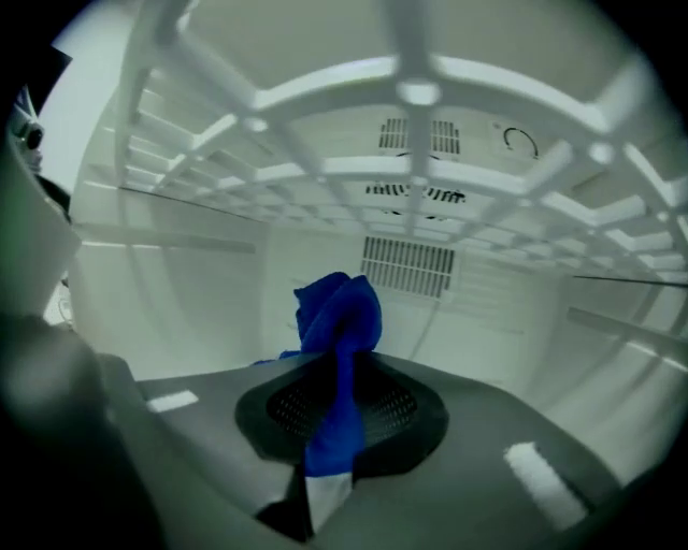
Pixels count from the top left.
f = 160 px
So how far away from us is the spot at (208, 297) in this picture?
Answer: approx. 13.9 cm
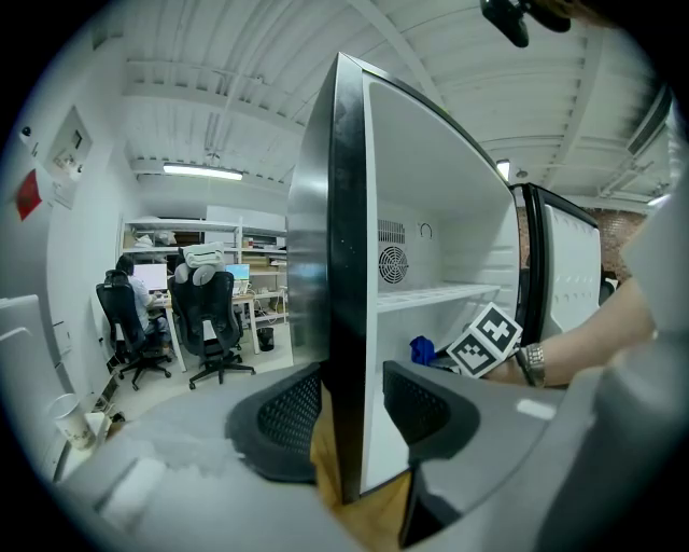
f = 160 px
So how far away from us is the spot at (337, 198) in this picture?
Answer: approx. 9.2 cm
